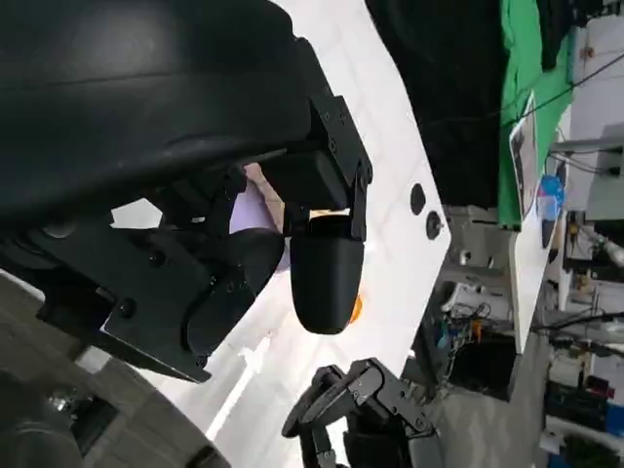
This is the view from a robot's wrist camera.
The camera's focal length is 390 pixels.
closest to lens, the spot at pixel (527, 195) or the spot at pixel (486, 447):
The spot at pixel (527, 195).
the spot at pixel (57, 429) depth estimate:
448 millimetres.
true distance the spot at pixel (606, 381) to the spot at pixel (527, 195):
4693 millimetres.
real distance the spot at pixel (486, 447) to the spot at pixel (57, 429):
3745 millimetres.
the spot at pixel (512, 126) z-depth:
862 millimetres.
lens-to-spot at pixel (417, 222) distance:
705 millimetres.
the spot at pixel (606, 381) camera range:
4344 millimetres.
